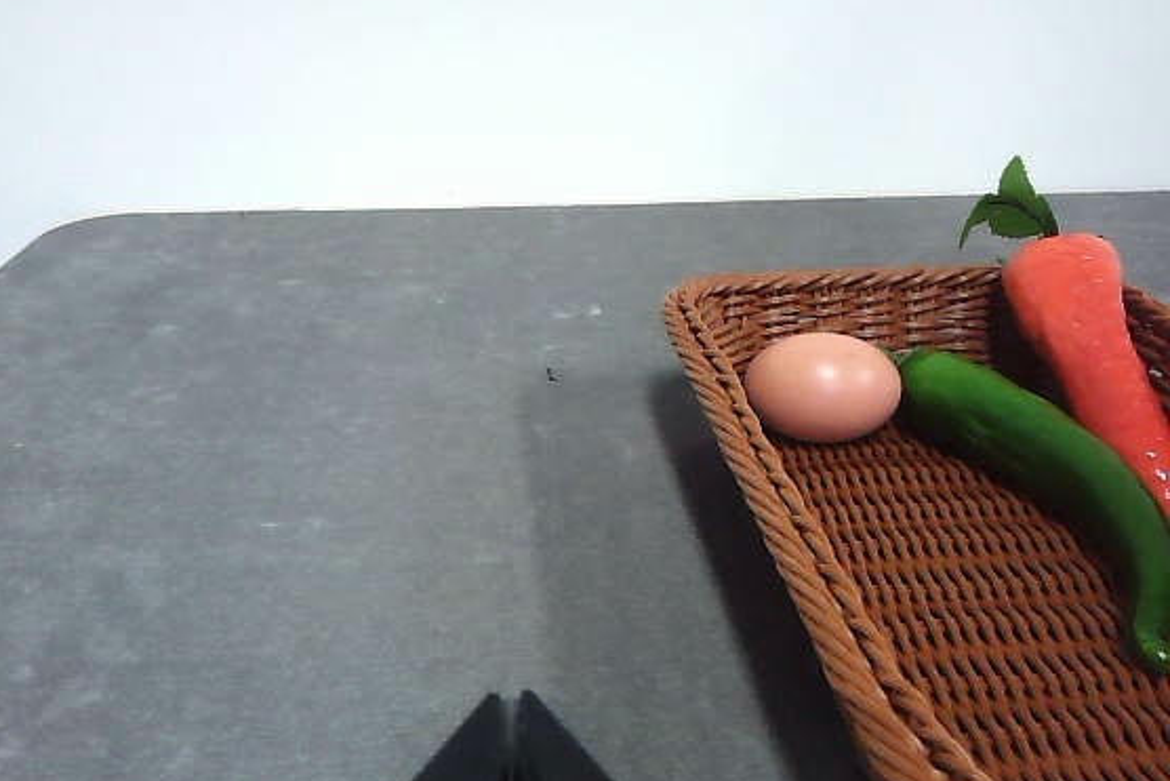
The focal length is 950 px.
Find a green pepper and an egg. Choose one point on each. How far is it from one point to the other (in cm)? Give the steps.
Green pepper: pixel (962, 403), depth ≈ 36.9 cm
Egg: pixel (821, 388), depth ≈ 37.5 cm
Offset across the image ≈ 5.2 cm
Depth offset = 37.5 - 36.9 = 0.6 cm
Distance = √(offset across the image² + depth offset²) = √(5.2² + 0.6²) = 5.2 cm
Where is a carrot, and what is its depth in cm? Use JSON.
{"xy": [1065, 278], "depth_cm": 37.5}
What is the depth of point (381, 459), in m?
0.415
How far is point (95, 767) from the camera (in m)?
0.274
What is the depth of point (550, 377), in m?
0.477
